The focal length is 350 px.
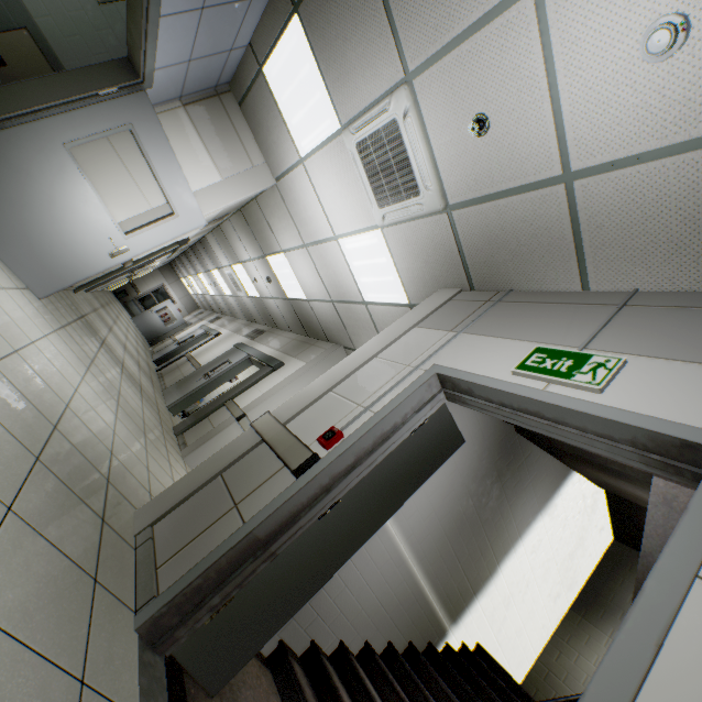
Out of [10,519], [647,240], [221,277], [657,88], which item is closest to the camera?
[10,519]

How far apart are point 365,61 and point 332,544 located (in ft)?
11.8

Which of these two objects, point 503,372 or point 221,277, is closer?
point 503,372

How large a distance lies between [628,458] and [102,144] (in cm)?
563

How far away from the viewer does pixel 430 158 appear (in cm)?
289

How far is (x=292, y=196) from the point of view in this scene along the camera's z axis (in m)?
5.03

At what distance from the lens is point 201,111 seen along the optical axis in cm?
458

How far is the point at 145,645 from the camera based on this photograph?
64.0 inches

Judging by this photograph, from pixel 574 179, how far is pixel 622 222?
39 centimetres

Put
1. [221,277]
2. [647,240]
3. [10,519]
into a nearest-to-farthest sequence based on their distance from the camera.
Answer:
[10,519] → [647,240] → [221,277]

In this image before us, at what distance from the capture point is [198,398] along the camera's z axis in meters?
8.18

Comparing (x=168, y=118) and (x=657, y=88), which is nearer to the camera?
(x=657, y=88)

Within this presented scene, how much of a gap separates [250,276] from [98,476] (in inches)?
284

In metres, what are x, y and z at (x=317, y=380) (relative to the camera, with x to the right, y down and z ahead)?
(-0.29, 0.25, 3.06)

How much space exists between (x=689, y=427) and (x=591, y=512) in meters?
5.93

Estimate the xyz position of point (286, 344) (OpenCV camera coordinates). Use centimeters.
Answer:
(-152, -14, 828)

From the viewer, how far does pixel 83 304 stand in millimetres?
6682

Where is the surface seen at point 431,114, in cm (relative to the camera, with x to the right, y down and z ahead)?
(62, -180, 269)

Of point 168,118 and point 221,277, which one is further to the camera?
point 221,277

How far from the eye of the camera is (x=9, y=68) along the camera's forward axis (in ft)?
11.8

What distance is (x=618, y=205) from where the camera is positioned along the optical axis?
6.86ft

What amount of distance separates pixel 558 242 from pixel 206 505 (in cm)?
297

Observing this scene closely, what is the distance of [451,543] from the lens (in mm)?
4090
